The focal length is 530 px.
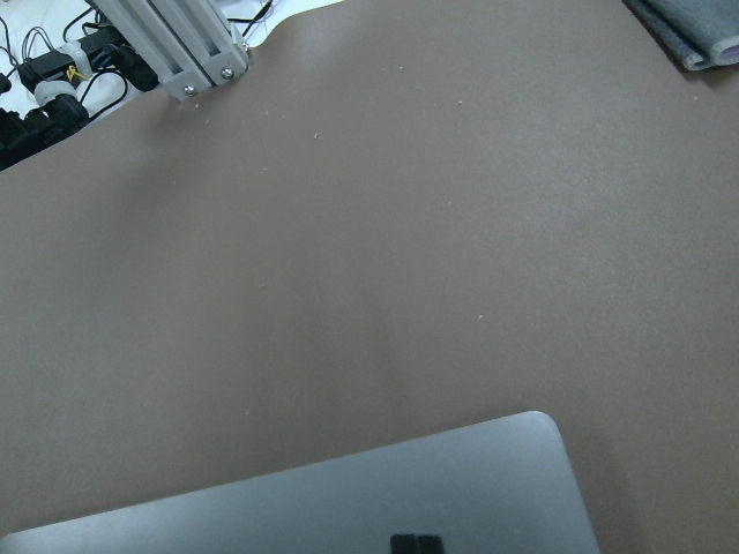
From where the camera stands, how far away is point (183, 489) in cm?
28.2

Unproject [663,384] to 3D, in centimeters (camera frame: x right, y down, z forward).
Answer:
(12.5, 4.7, 22.8)

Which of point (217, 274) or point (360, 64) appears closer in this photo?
point (217, 274)

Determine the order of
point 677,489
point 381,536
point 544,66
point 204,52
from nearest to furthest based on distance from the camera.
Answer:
1. point 677,489
2. point 381,536
3. point 544,66
4. point 204,52

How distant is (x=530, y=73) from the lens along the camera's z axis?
32.7 cm

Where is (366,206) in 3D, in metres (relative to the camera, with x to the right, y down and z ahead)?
(-0.003, -0.042, 0.324)

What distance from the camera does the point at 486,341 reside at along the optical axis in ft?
0.862

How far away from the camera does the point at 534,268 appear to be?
271 millimetres

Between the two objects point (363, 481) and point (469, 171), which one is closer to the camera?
point (363, 481)

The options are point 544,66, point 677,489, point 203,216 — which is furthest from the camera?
point 203,216

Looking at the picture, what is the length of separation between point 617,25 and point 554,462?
25.9cm

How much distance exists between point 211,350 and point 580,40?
11.43 inches

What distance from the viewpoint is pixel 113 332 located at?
348 mm

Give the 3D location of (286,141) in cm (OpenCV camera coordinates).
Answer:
(-5.9, -9.3, 37.2)

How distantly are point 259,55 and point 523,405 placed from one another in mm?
335

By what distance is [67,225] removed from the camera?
0.413 metres

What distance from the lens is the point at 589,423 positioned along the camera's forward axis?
0.231 meters

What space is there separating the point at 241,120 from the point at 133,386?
7.98 inches

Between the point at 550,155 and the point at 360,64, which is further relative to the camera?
the point at 360,64

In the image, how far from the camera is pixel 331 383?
0.920 ft

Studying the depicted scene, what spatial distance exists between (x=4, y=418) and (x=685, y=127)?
44.3 cm

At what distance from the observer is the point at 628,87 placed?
0.982 ft

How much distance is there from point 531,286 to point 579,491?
0.097 meters
